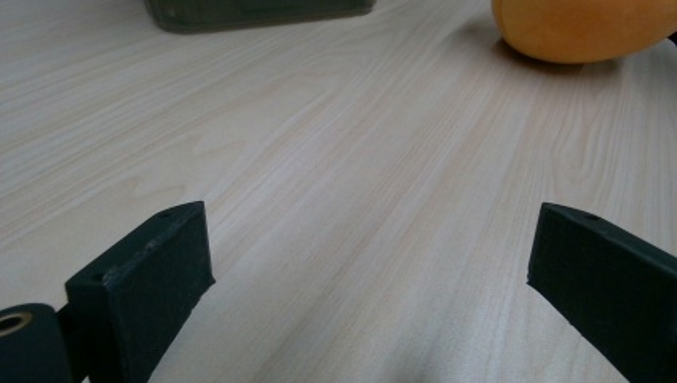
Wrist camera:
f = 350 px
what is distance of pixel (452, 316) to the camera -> 0.139 m
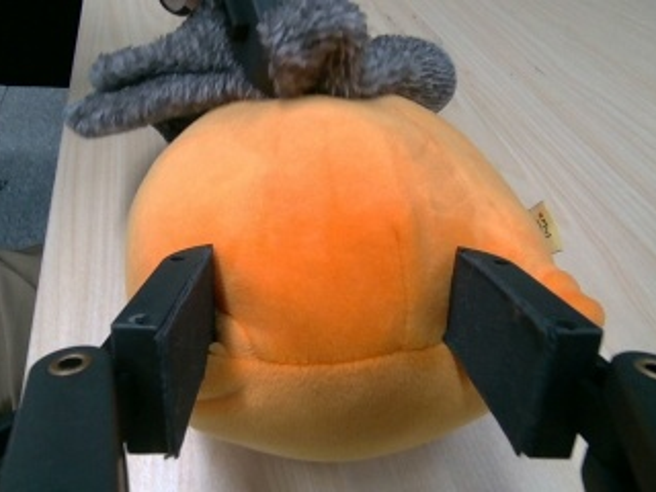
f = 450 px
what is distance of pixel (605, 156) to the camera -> 0.288 m
